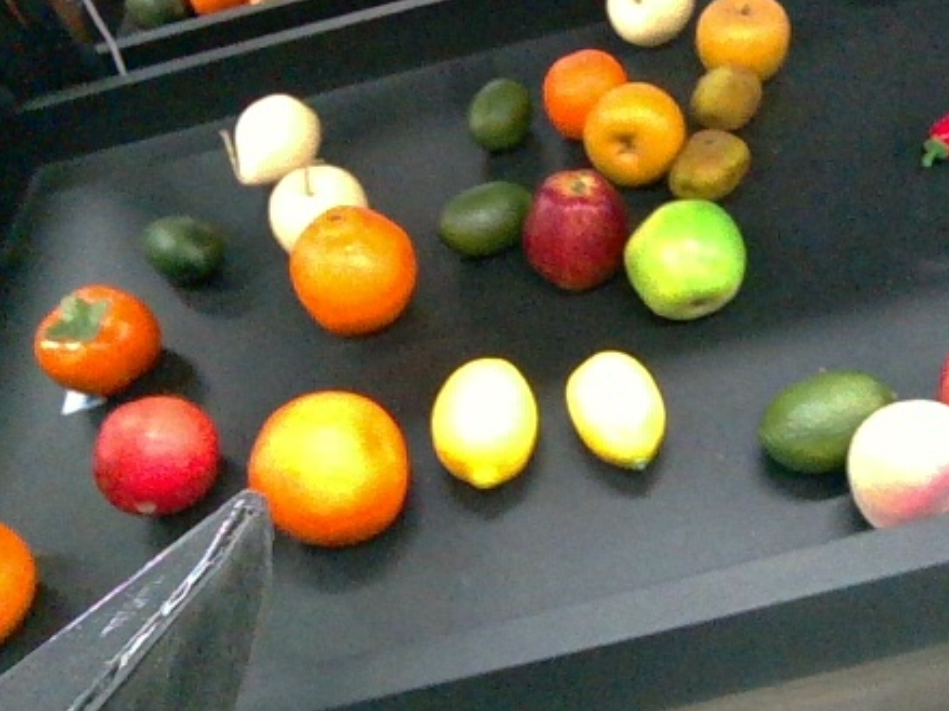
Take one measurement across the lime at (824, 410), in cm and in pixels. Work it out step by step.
Real size ~ 7.3 cm
Edge pixels: (783, 469), (853, 370)
Apparent size = sqrt((853 - 783)**2 + (469 - 370)**2) = 121 px
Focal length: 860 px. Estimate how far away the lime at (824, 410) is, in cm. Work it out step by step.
Depth = focal length * real size / apparent size = 860 * 7.3 / 121 = 51.9 cm
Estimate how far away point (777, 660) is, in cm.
44.4
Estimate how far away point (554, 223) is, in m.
0.635
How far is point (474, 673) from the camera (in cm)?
41.7
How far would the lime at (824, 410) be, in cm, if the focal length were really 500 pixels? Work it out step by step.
Depth = focal length * real size / apparent size = 500 * 7.3 / 121 = 30.2 cm
